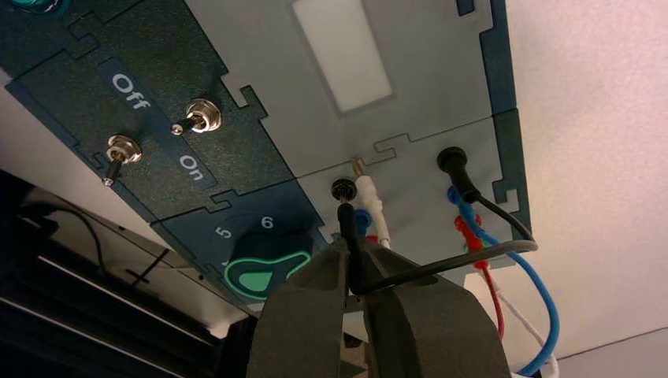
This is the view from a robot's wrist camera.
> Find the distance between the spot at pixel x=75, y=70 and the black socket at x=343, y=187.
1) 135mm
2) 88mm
1) 135mm
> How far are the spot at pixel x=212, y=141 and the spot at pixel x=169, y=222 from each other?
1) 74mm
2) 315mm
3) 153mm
1) 74mm
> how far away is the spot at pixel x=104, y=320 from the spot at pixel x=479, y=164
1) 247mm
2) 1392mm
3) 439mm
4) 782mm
3) 439mm
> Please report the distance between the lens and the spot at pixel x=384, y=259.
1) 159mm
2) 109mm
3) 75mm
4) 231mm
2) 109mm
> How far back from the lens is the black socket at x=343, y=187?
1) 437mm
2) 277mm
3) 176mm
3) 176mm
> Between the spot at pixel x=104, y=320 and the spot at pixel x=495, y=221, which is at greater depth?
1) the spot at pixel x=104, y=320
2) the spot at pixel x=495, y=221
1) the spot at pixel x=104, y=320
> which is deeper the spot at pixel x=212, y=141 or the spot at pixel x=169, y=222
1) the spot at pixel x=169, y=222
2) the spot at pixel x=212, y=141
1) the spot at pixel x=169, y=222
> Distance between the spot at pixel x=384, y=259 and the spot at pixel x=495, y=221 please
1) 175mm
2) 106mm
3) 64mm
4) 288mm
2) 106mm
